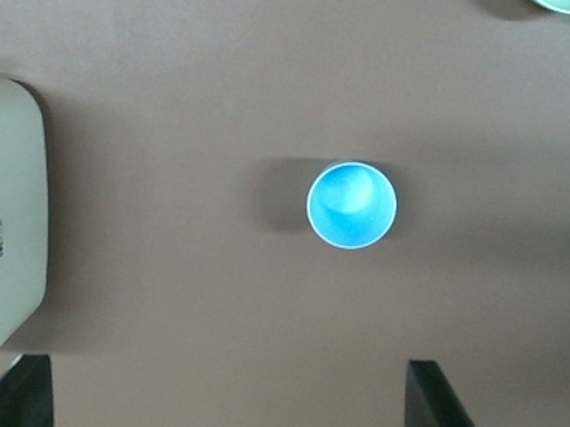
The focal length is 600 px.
Q: If the robot's rightward approach in the camera view was meant to end in line with the blue cup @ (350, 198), which error did it make, overshot or stopped short?
A: stopped short
Q: If the gripper sweeps from the far left of the camera view to the far right, does it pass the blue cup before or after passing its current position?
A: after
